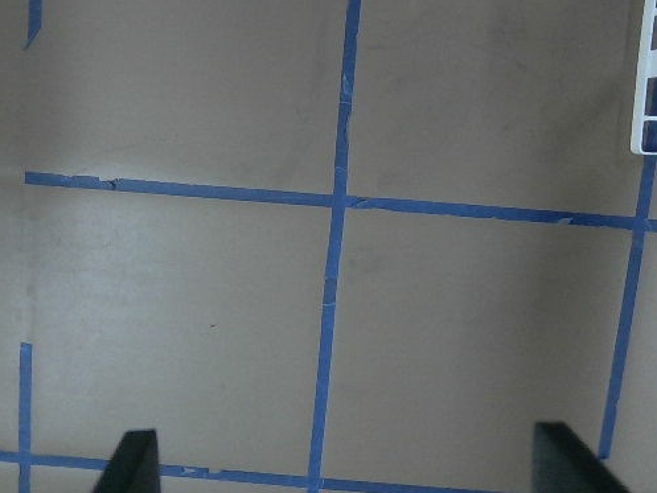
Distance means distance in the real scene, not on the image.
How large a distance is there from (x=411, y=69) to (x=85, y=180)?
0.884 ft

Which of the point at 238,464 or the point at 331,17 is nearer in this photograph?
the point at 331,17

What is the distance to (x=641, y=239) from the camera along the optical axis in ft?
1.63

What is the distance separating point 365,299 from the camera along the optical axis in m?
0.50

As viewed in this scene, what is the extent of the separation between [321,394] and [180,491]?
0.484 feet

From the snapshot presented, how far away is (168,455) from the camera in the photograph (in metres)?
0.52

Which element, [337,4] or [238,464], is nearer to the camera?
[337,4]

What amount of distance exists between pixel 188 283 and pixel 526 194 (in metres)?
0.28

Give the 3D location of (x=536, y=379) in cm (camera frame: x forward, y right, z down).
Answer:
(51.6, 16.9, 10.8)

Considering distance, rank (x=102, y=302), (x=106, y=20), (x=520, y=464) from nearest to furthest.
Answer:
(x=106, y=20) → (x=102, y=302) → (x=520, y=464)

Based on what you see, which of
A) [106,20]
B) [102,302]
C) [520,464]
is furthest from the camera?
[520,464]

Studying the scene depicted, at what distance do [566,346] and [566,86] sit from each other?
0.21 metres

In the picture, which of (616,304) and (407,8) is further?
(616,304)

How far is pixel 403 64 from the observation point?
0.47m

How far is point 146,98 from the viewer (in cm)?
46.6

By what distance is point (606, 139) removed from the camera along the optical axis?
1.581 ft

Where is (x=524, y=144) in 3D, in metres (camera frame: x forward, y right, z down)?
(0.481, 0.151, -0.079)

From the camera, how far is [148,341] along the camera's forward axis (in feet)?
1.65

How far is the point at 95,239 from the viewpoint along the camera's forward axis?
485mm

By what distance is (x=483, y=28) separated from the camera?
0.46 meters

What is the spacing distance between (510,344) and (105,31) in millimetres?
404

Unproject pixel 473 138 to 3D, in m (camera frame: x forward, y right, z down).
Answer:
(0.479, 0.112, -0.084)

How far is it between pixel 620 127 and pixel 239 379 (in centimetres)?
36.0
